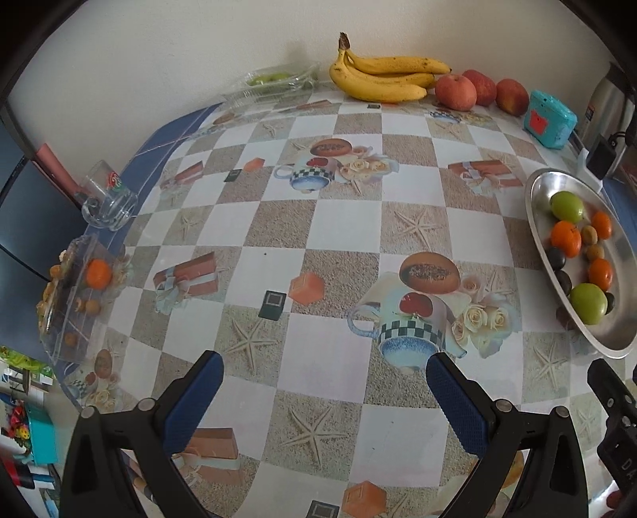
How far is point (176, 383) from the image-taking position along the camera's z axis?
0.244 feet

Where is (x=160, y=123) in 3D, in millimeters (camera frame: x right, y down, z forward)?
(-496, -482, 509)

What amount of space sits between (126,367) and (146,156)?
1.671ft

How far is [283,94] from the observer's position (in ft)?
1.32

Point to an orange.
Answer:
(98, 273)

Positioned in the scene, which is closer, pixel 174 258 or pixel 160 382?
pixel 160 382

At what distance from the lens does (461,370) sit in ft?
0.50

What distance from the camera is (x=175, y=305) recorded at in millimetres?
222

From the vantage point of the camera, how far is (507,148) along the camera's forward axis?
0.24 m

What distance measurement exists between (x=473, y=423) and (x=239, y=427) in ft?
0.56

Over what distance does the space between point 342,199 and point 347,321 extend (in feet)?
0.42

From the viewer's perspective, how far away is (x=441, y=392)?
8.9cm

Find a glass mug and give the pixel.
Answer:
(107, 199)

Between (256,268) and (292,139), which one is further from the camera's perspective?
(292,139)

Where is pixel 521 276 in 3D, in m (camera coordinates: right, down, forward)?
(0.184, -0.004, 0.171)

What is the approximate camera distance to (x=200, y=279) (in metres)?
0.23

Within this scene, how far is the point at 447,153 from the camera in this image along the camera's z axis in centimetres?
24.5

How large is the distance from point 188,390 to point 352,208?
0.688 feet

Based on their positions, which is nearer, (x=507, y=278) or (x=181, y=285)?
(x=507, y=278)
